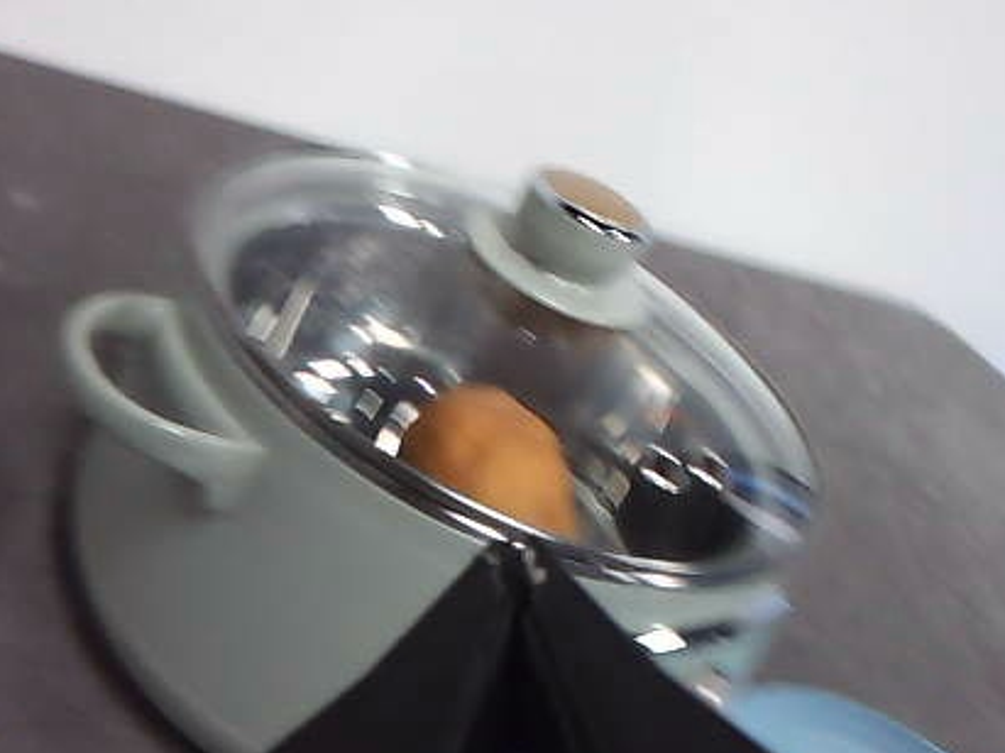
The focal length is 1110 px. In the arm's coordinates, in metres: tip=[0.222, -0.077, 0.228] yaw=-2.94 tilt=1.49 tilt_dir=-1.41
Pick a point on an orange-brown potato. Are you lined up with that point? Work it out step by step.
Orange-brown potato: pixel (492, 458)
Spot straight below the gripper: below the picture
Gap right in the picture ≈ 0.041 m
Gap up in the picture ≈ 0.214 m
Picture right, in the arm's axes = (cos(yaw), sin(yaw)) = (cos(-2.94), sin(-2.94)) = (-0.980, -0.200)
Picture up, in the arm's axes = (-sin(yaw), cos(yaw)) = (0.200, -0.980)
Move = gap right × picture right + gap up × picture up = 0.041 × (-0.980, -0.200) + 0.214 × (0.200, -0.980) = (0.003, -0.218) m
Goal = tip + move = (0.222, -0.077) + (0.003, -0.218) = (0.225, -0.295) m
Distance to move = √(0.003² + (-0.218)²) = 0.218 m
Lined up (within 0.02 m)? 0.218 ≥ 0.02, so no
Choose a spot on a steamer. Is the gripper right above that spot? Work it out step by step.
Steamer: pixel (328, 548)
Spot straight below the gripper: below the picture
Gap right in the picture ≈ -0.006 m
Gap up in the picture ≈ 0.135 m
Picture right, in the arm's axes = (cos(yaw), sin(yaw)) = (cos(-2.94), sin(-2.94)) = (-0.980, -0.200)
Picture up, in the arm's axes = (-sin(yaw), cos(yaw)) = (0.200, -0.980)
Move = gap right × picture right + gap up × picture up = -0.006 × (-0.980, -0.200) + 0.135 × (0.200, -0.980) = (0.033, -0.131) m
Goal = tip + move = (0.222, -0.077) + (0.033, -0.131) = (0.255, -0.208) m
Distance to move = √(0.033² + (-0.131)²) = 0.135 m
Lined up (within 0.02 m)? 0.135 ≥ 0.02, so no
